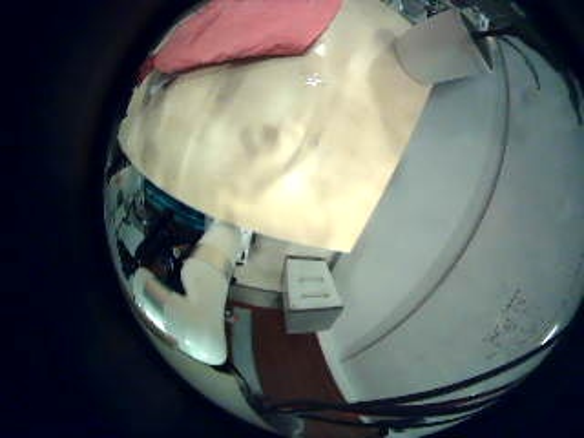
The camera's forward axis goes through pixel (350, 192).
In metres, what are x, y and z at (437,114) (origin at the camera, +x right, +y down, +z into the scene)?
(0.594, -0.540, 0.753)

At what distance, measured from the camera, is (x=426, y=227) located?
65.2cm

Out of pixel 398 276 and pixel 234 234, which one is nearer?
pixel 234 234

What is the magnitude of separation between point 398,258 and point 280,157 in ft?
2.54

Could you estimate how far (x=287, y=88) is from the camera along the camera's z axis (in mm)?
209

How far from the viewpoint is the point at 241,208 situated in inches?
9.71

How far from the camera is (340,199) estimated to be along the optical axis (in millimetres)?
330

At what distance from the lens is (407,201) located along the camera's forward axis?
0.79 metres

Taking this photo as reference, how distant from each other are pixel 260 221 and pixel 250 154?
0.15m

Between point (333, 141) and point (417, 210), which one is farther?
point (417, 210)

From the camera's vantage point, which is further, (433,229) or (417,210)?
(417,210)

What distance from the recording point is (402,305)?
0.59 m

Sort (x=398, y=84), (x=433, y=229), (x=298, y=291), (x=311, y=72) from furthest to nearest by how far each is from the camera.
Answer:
1. (x=298, y=291)
2. (x=433, y=229)
3. (x=398, y=84)
4. (x=311, y=72)

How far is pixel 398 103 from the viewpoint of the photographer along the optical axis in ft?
0.99

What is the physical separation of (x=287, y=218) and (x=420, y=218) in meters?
0.67

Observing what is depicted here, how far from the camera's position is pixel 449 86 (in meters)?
0.68

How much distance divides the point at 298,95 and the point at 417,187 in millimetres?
755

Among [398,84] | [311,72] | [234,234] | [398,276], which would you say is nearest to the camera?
[311,72]

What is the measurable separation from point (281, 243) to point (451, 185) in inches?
49.79

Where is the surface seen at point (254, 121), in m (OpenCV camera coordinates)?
(-0.182, -0.136, 0.207)

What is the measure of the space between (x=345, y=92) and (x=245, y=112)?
0.21 m

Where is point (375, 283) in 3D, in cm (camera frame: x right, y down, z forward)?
(16.1, 59.0, 78.0)

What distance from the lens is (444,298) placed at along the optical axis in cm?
44.4
